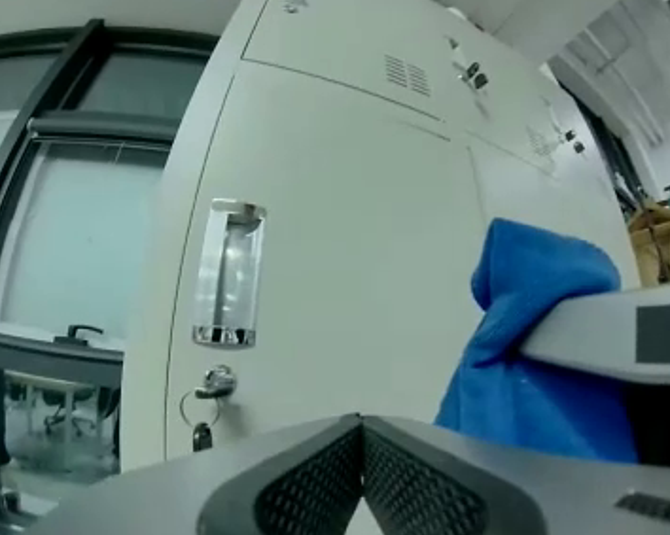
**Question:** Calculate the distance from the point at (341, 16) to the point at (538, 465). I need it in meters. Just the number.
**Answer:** 0.521

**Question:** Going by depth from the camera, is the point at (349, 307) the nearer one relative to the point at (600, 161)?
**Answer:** yes

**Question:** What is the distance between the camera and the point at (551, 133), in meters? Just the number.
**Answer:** 0.471

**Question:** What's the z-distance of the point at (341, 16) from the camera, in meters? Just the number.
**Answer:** 0.346

